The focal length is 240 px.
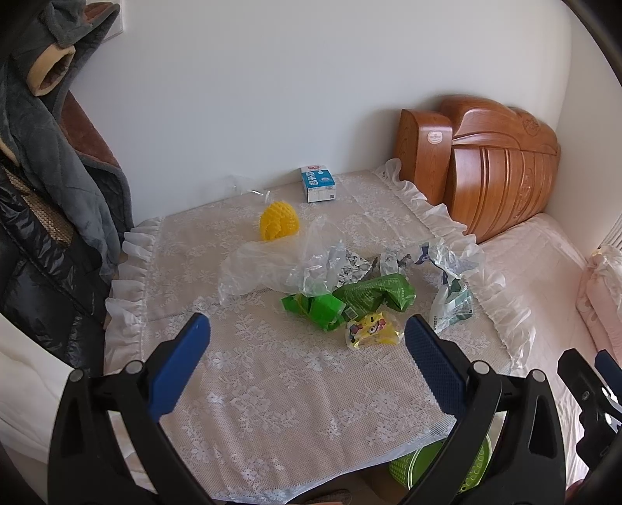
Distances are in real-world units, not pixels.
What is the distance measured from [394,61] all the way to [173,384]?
682 mm

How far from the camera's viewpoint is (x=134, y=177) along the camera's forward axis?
17.31 inches

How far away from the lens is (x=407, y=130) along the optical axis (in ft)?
1.621

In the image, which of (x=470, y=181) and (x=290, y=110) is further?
(x=470, y=181)

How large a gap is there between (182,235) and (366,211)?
1.324 feet

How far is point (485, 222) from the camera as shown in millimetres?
718

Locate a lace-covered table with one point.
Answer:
(271, 381)

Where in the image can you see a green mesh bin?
(422, 461)

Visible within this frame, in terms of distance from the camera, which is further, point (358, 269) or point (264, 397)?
point (358, 269)

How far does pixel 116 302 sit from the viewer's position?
0.330m

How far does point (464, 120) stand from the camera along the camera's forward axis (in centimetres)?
47.9

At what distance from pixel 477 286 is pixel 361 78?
515 mm

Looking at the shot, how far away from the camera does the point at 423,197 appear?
53.4 centimetres

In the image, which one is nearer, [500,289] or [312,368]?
[312,368]

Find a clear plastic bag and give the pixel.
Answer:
(268, 267)

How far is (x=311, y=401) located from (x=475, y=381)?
0.851ft

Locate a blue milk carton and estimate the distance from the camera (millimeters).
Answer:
(318,184), 506 millimeters

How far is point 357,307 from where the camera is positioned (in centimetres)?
33.1

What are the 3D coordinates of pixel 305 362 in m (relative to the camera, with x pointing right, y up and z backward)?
(-0.001, -0.148, -0.300)

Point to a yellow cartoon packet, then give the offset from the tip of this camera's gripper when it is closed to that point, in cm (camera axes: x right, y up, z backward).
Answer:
[373,330], offset (8.6, -6.6, -16.0)

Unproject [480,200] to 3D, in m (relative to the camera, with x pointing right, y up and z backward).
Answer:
(0.580, 0.175, -0.631)

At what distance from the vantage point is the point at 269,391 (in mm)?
273

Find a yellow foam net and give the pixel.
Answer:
[279,220]
